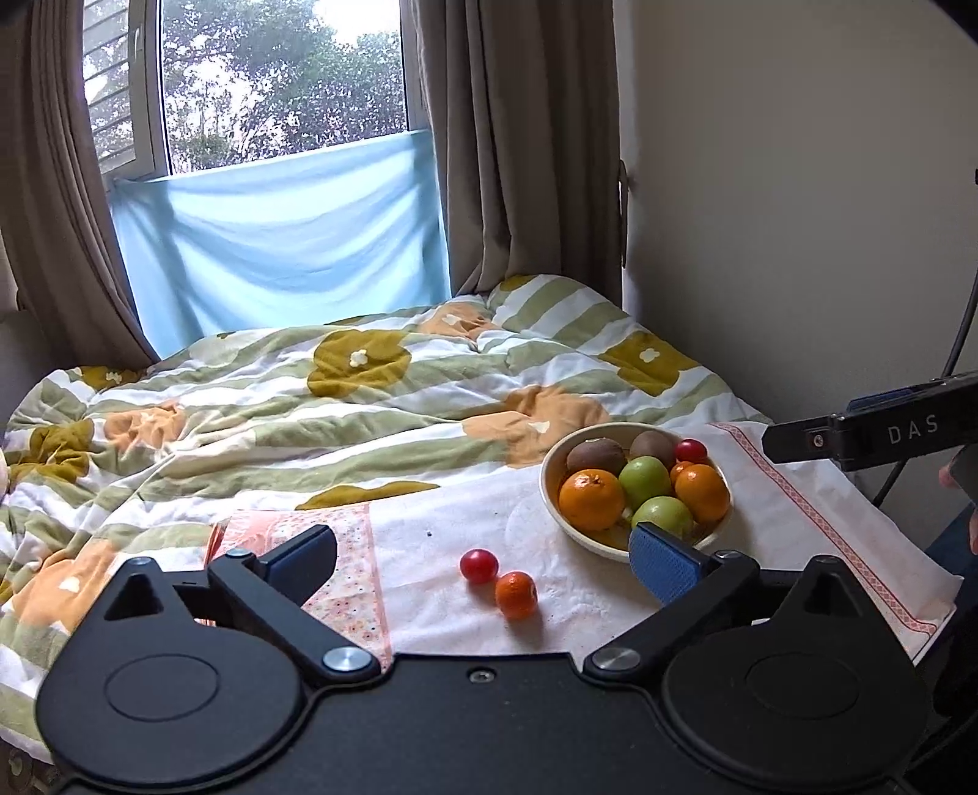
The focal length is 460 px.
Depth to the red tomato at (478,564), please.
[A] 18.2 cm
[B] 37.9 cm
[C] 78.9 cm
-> B
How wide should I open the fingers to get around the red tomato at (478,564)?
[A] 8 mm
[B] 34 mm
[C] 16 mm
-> B
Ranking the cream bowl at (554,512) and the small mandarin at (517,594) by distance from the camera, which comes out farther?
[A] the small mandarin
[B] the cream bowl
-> B
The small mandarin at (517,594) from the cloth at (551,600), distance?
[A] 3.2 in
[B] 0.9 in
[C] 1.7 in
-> C
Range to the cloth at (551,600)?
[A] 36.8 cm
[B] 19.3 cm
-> A
